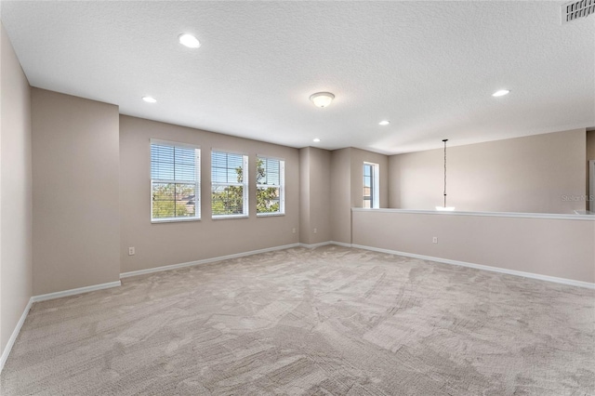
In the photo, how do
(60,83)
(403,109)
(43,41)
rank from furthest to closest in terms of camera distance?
1. (403,109)
2. (60,83)
3. (43,41)

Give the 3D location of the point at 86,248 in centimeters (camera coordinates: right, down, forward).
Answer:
(-285, 69, 338)

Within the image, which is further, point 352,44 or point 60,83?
point 60,83

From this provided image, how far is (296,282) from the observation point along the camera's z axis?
3.75m

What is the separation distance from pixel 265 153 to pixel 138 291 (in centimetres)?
370

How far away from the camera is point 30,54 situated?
2.38 metres

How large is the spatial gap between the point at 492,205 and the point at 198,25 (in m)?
6.99

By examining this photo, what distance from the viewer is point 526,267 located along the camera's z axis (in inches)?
158

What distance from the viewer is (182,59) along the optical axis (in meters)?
2.43

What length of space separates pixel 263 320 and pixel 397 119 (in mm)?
3802

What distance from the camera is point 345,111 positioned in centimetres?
391

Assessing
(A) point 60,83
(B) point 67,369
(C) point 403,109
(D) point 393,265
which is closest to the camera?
(B) point 67,369

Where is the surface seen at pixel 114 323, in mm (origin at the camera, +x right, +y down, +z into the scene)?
(-1840, 1259, 2514)

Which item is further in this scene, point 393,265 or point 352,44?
point 393,265

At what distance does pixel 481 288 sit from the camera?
11.3 ft

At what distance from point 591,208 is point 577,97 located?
10.1ft

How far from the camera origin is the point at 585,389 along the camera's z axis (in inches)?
63.6

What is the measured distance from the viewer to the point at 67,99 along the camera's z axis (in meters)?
3.25

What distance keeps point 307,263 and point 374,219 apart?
2203mm

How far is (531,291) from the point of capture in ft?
11.0

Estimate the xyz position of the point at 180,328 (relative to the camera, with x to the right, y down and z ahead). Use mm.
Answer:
(-1124, 1258, 2404)

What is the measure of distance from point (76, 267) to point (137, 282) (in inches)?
29.9

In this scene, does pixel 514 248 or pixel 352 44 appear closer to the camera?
pixel 352 44
